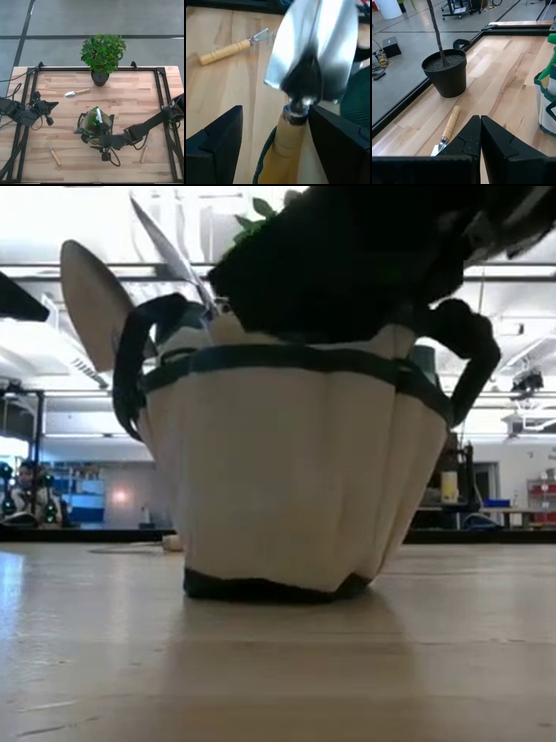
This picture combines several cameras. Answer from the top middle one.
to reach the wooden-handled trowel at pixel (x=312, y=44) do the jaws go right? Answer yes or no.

yes

